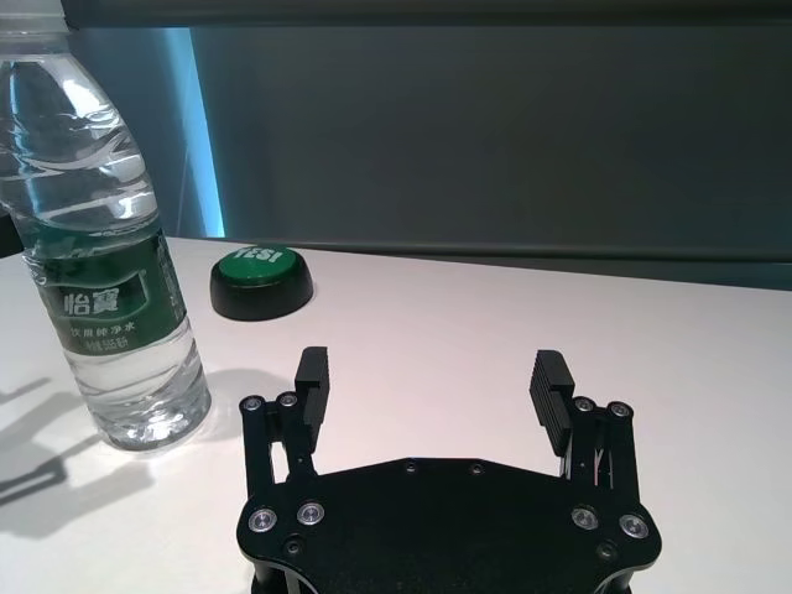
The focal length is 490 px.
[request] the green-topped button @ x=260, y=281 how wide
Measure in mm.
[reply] It's about 81 millimeters across.
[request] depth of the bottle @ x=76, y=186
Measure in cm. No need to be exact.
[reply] Around 21 centimeters.
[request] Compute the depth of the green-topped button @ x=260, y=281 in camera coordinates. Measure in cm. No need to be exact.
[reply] Approximately 39 centimeters.
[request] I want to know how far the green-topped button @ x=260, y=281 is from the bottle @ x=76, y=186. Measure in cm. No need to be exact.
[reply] I'd say 18 centimeters.
